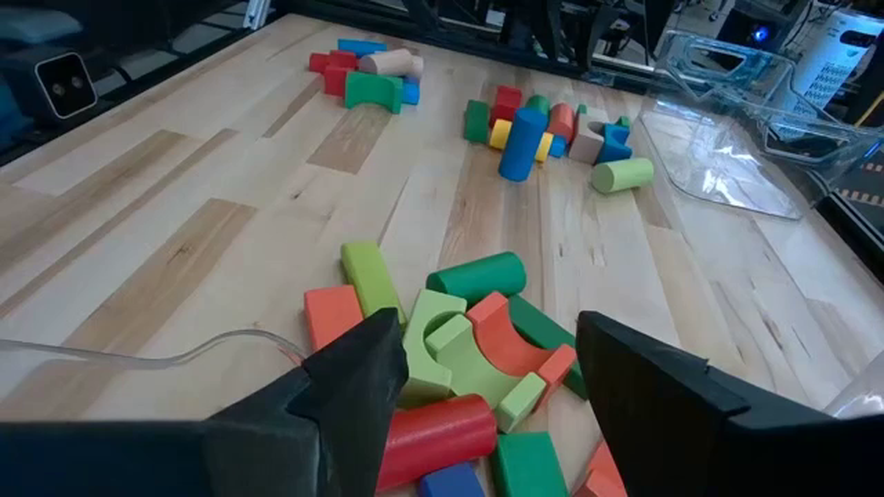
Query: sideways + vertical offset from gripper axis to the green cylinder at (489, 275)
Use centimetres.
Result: It's 1.3cm to the right and 6.0cm down in the gripper's frame.
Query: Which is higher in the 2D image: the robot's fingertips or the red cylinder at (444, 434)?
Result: The robot's fingertips are higher in the 2D image.
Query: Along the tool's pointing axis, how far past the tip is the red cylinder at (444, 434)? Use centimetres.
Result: Approx. 6.2cm.
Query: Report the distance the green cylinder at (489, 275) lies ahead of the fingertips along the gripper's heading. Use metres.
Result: Still 0.165m.
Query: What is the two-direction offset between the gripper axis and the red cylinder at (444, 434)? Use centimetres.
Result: To line the gripper up with the red cylinder at (444, 434) in its own frame, it should move 1.4cm to the left and 9.2cm down.
